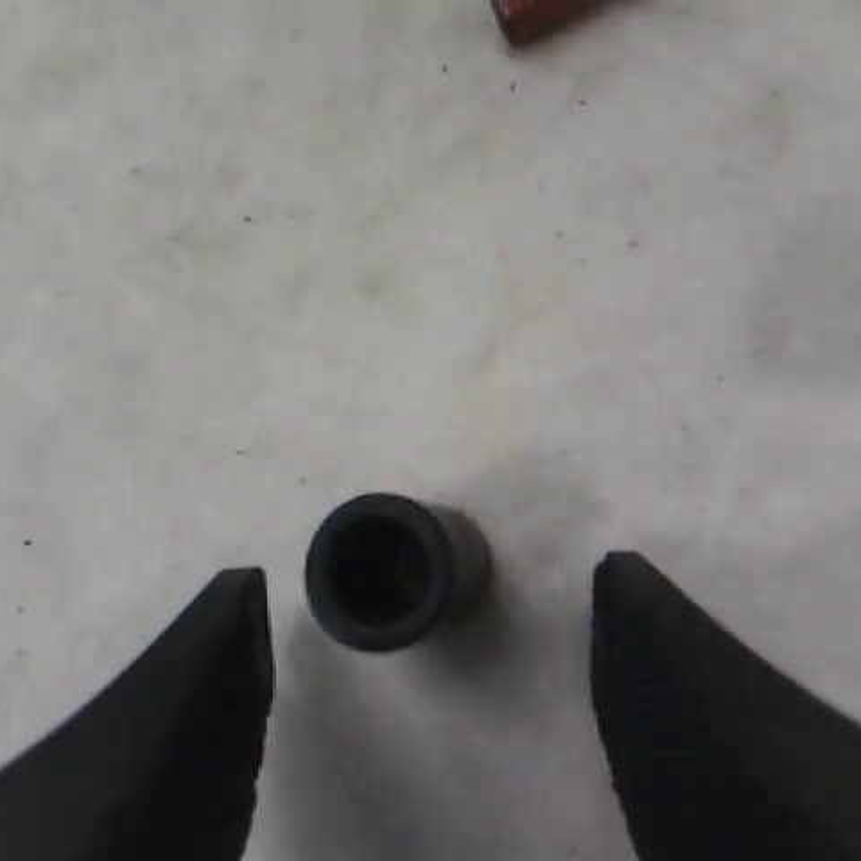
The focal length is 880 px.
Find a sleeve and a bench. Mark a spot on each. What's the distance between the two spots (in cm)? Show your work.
Sleeve: pixel (384, 571), depth ≈ 12.8 cm
Bench: pixel (119, 271), depth ≈ 15.3 cm
Offset in the image plane ≈ 6.7 cm
Depth offset = 15.3 − 12.8 = 2.5 cm
Total distance = √(offset in the image plane² + depth offset²) = √(6.7² + 2.5²) = 7.2 cm
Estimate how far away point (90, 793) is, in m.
0.076
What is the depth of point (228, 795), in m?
0.111
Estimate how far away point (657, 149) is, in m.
0.139
